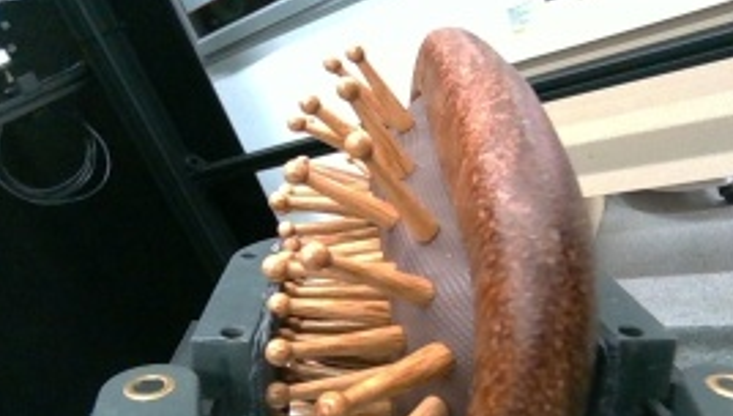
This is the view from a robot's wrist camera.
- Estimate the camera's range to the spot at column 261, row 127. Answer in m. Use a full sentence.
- Measured from the camera, the spot at column 261, row 127 is 1.624 m away.
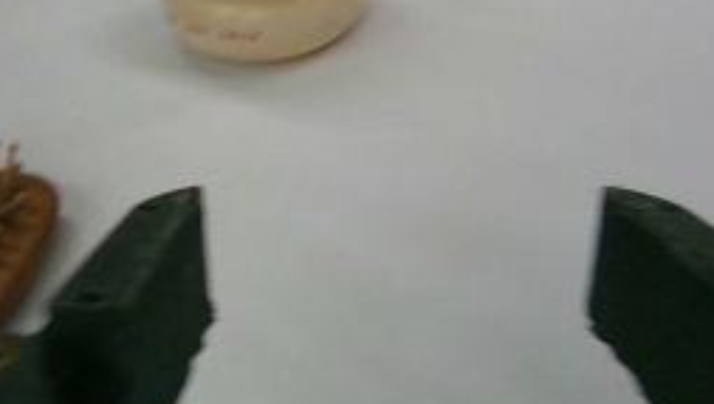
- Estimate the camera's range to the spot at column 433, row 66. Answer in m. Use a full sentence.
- Measured from the camera, the spot at column 433, row 66 is 0.284 m away.
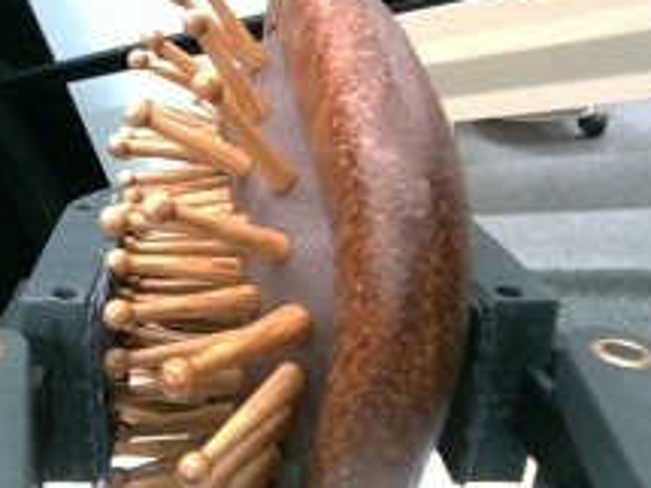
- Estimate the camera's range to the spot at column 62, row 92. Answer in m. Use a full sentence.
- Measured from the camera, the spot at column 62, row 92 is 1.311 m away.
